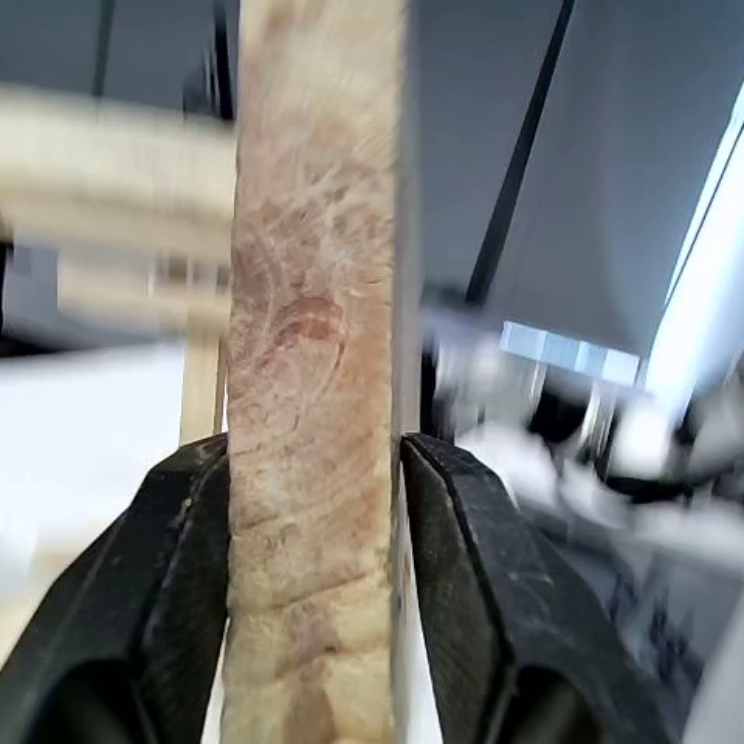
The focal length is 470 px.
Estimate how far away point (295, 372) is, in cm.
8.2
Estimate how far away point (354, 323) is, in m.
0.082
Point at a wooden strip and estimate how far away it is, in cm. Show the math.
Pixel: (313, 434)
Opposite edges: (230, 370), (393, 373)
Span in the image = sqrt((393 - 230)^2 + (373 - 370)^2) = 163 px
True span: about 2.9 cm
Distance from the camera = focal length * true span / span in the image = 470 * 2.9 / 163 = 8.4 cm
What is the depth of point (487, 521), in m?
0.066
